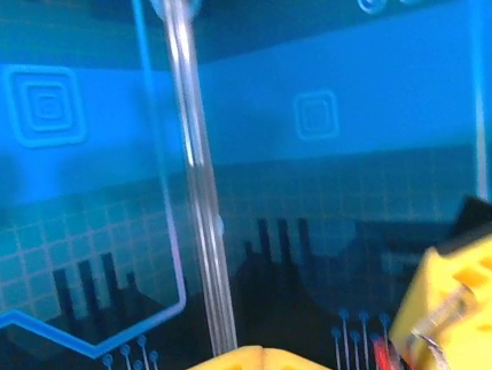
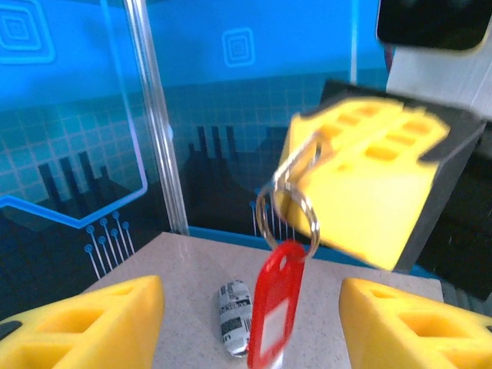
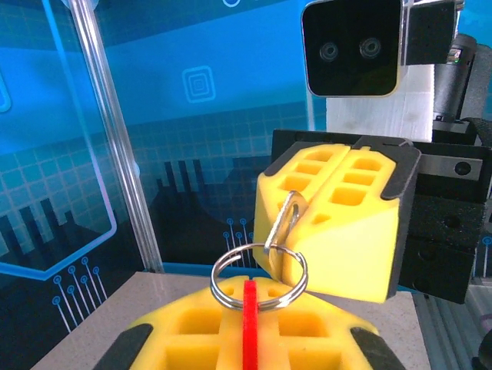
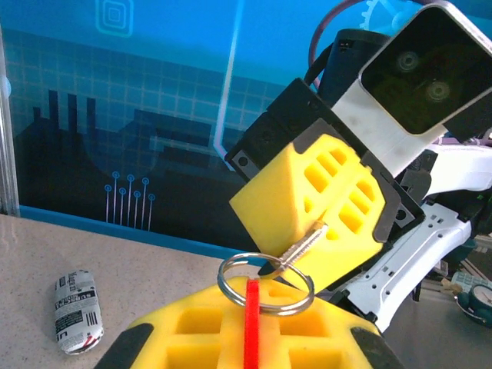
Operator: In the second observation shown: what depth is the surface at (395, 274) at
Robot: Looks like 24.2 in.
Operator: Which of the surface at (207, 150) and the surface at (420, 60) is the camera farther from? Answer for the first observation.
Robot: It would be the surface at (207, 150).
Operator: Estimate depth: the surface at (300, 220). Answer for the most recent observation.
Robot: I'd estimate 3.6 in.
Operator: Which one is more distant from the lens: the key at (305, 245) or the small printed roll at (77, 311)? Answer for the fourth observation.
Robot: I'd go with the small printed roll.
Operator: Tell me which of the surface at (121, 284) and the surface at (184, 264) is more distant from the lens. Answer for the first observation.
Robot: The surface at (184, 264) is the more distant one.
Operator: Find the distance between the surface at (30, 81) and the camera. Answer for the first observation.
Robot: The camera is 25.4 in from the surface at (30, 81).
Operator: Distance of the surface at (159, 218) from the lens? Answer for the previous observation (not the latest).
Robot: Approximately 33.7 in.
